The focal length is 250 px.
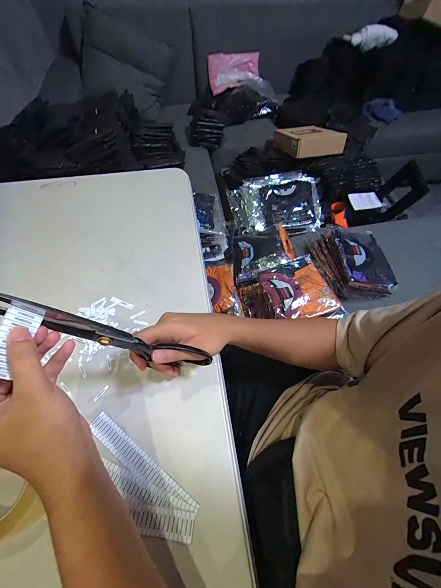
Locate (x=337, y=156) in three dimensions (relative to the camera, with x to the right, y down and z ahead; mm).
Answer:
(508, -600, 1089)

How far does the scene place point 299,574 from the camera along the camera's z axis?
0.272m

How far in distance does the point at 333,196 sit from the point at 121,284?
42.21 inches

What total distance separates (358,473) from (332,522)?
2.64 inches

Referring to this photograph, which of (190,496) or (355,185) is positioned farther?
(355,185)

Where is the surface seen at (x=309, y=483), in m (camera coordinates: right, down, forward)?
(0.122, 0.258, 0.341)

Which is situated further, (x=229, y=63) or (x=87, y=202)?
(x=229, y=63)

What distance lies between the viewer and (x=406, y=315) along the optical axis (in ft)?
1.139

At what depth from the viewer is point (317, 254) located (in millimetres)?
863

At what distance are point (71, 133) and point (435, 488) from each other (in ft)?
3.614

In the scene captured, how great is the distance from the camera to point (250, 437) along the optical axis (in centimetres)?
46.9

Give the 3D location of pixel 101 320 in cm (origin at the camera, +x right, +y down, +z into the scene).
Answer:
(-20.0, 4.5, 41.9)

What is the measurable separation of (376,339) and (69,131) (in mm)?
989

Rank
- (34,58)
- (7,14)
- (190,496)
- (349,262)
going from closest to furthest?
(190,496) → (349,262) → (7,14) → (34,58)

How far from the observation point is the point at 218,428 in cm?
34.4

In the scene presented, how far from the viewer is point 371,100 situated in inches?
55.03

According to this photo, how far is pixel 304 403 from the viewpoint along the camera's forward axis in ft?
1.580

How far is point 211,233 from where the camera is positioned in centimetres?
79.3

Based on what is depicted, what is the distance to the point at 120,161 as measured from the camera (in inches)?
30.05

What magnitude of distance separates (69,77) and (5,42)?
277 millimetres

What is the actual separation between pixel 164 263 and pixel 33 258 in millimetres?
254

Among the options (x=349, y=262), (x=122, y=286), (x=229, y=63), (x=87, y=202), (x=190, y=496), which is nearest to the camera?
(x=190, y=496)

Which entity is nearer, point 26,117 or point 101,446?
point 101,446
